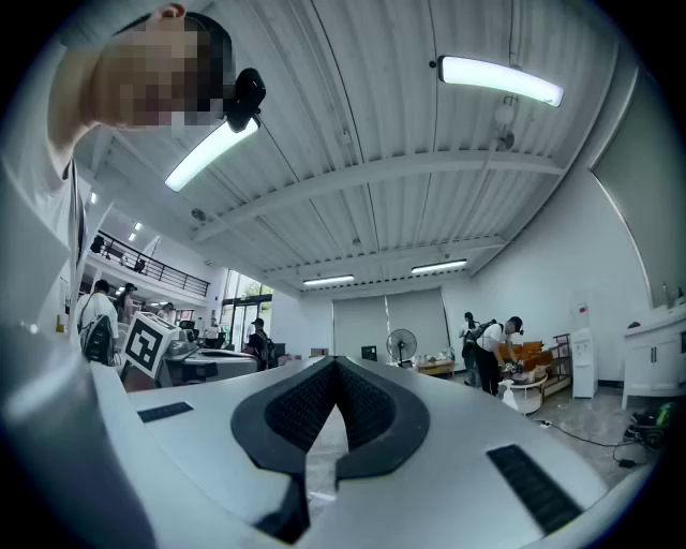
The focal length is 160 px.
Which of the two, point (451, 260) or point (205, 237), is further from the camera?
point (451, 260)

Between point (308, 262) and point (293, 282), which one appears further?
point (293, 282)

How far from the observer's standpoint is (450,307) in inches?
157.95

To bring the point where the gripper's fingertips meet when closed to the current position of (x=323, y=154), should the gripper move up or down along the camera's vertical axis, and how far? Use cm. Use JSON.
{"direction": "up", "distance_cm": 120.2}

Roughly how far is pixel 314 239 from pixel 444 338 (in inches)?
167.72

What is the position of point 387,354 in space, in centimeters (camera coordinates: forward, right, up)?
(417.1, 124.7, -225.8)

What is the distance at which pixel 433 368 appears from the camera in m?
3.352

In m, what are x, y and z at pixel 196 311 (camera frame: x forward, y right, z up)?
(6.436, -7.384, -1.914)

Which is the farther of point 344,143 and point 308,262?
point 308,262

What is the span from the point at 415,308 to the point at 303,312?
347.8 cm

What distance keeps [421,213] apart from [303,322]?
4506mm

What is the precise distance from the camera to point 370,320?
181.89 inches

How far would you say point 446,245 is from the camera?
2.790 m

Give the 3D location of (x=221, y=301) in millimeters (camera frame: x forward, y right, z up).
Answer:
(6445, -5640, -1310)

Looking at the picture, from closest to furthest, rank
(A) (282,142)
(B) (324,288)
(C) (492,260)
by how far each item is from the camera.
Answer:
(A) (282,142), (C) (492,260), (B) (324,288)

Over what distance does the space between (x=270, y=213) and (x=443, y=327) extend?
4900mm

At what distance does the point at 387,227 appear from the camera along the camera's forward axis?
243.7 centimetres

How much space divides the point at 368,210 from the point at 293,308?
431.6cm

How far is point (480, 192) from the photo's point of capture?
1656 mm

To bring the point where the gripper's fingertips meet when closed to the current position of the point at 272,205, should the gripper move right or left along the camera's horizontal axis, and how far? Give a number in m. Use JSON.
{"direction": "left", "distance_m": 0.776}

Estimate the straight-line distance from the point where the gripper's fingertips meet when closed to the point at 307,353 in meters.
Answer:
5.297

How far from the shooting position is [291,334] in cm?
502.1

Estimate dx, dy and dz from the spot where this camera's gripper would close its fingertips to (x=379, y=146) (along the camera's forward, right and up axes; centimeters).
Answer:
(116.4, 35.5, 124.8)

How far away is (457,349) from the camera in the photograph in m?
3.588

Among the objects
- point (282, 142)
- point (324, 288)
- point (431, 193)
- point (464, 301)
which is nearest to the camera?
point (282, 142)

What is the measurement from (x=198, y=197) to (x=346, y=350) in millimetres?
4795

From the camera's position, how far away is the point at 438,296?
4322 millimetres
